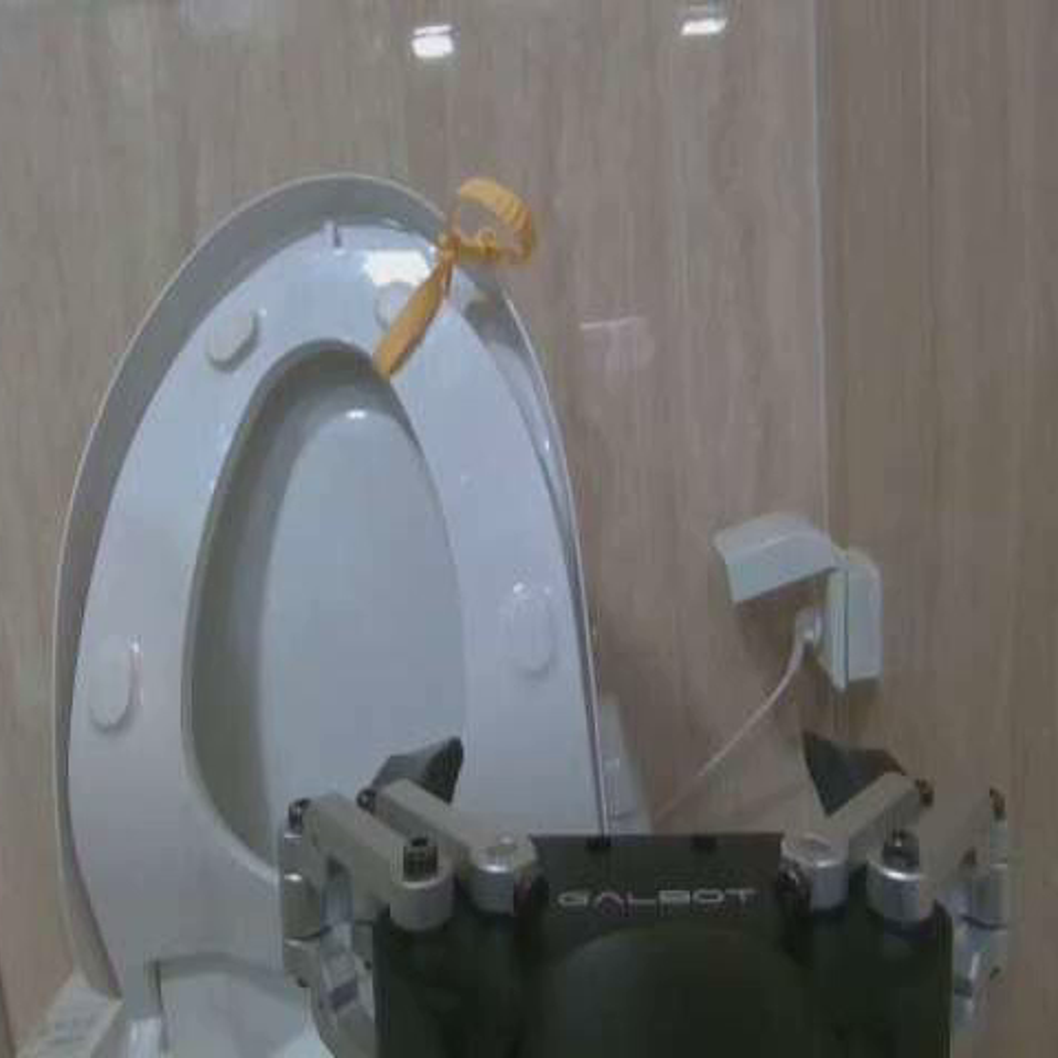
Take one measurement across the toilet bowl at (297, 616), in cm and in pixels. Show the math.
Physical size ≈ 39.8 cm
Endpoints: (55, 630), (585, 601)
Size in pixels = √((585 - 55)² + (630 - 601)²) = 531 px
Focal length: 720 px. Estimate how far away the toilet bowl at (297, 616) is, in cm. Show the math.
Distance from the camera = focal length · physical size / size in pixels = 720 · 39.8 / 531 = 54.0 cm
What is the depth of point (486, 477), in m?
0.509
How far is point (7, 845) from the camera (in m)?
0.801
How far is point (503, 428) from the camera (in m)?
0.514
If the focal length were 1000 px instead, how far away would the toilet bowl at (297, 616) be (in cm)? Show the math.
Distance from the camera = focal length · physical size / size in pixels = 1000 · 39.8 / 531 = 75.0 cm
